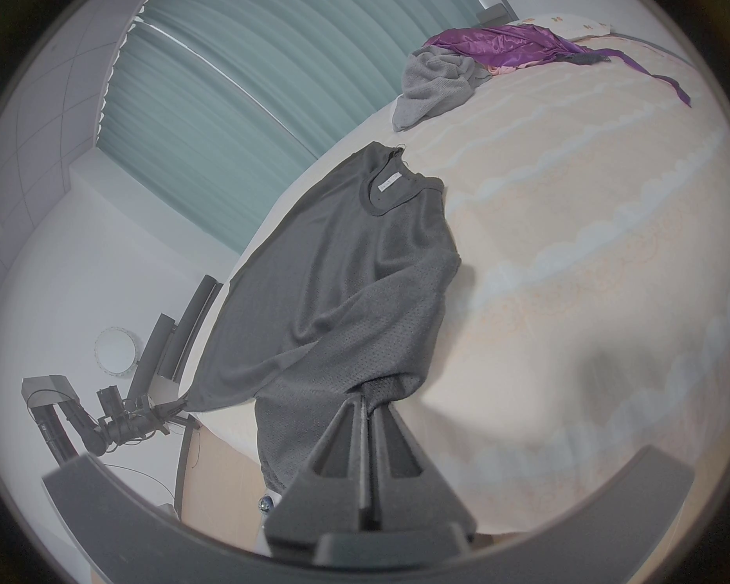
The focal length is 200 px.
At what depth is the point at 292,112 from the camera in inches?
45.84

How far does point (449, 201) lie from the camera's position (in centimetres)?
14.4

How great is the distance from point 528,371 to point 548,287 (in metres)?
0.04

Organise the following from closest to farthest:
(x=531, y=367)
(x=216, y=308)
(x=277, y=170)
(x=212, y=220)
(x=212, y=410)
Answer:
1. (x=531, y=367)
2. (x=212, y=410)
3. (x=216, y=308)
4. (x=277, y=170)
5. (x=212, y=220)

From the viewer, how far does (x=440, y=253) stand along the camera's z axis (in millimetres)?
109

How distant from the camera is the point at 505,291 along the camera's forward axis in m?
0.09

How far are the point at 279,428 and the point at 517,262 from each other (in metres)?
0.18

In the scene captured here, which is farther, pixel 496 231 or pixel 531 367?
pixel 496 231

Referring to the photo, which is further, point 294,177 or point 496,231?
point 294,177

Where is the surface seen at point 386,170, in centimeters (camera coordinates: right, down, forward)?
(3.0, -16.4, 24.9)

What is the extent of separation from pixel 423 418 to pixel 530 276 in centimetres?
8.4

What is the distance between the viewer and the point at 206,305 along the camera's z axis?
1874mm

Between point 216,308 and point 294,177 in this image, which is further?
point 294,177

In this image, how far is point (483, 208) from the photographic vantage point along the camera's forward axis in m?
0.12

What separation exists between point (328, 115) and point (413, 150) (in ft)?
4.93

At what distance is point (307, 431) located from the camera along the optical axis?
0.343ft

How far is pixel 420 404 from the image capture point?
0.282 feet

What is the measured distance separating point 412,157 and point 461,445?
11.42 inches

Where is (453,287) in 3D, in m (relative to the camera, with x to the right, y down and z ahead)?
(0.048, -0.003, 0.105)

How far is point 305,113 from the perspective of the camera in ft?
3.86

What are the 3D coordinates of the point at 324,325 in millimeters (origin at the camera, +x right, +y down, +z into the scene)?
(-30, 25, 150)

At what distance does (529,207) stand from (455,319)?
0.09 m

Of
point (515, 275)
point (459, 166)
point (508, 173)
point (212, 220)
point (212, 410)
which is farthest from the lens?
point (212, 220)
